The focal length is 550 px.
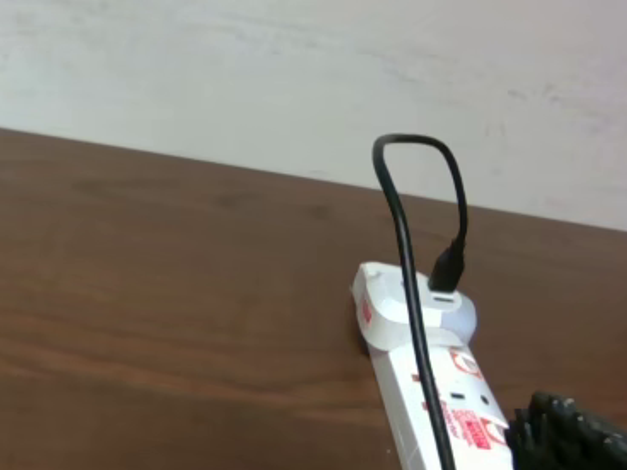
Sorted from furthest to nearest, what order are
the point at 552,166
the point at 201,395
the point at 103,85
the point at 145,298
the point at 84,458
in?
the point at 552,166, the point at 103,85, the point at 145,298, the point at 201,395, the point at 84,458

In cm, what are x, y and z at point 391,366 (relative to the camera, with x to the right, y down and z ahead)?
(4.7, 8.2, 35.1)

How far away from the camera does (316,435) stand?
0.308m

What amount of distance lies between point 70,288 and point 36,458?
14.1cm

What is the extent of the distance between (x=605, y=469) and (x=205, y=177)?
52.1cm

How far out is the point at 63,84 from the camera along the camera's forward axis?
551 mm

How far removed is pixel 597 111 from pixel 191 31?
16.92 inches

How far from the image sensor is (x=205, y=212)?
1.656ft

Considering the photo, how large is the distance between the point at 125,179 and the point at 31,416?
0.998 feet

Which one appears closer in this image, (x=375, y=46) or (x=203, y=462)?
(x=203, y=462)

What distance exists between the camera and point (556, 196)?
0.678 m

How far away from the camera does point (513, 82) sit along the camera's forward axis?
0.605 metres

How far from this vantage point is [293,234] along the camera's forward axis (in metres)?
0.503

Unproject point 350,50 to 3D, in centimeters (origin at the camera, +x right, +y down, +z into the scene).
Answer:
(3.4, -18.5, 56.9)

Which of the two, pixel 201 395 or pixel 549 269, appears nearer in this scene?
pixel 201 395

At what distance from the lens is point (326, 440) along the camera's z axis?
1.008ft

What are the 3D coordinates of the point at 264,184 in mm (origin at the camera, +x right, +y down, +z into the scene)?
(-53, -53, 585)

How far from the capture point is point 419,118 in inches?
24.12

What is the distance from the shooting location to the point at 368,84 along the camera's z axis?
588 millimetres

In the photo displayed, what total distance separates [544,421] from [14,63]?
597 millimetres

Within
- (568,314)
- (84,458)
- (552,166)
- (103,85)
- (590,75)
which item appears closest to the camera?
(84,458)

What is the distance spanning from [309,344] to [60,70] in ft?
1.293

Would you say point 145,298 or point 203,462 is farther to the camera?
point 145,298
